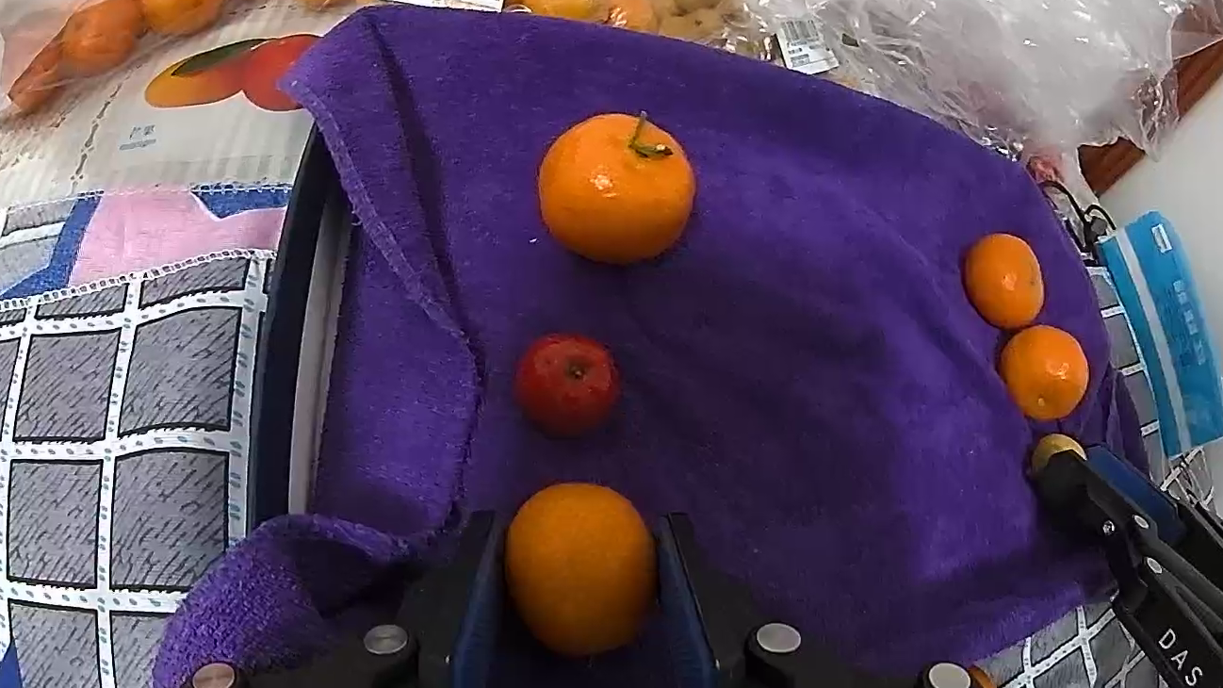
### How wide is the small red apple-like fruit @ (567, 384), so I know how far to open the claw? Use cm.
2.4

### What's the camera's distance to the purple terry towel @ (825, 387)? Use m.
0.170

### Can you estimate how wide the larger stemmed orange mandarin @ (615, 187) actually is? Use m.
0.043

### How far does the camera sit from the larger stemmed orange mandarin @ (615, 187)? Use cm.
14.0

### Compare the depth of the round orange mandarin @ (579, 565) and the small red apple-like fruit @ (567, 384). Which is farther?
small red apple-like fruit

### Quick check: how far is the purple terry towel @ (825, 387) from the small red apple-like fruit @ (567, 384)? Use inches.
3.5

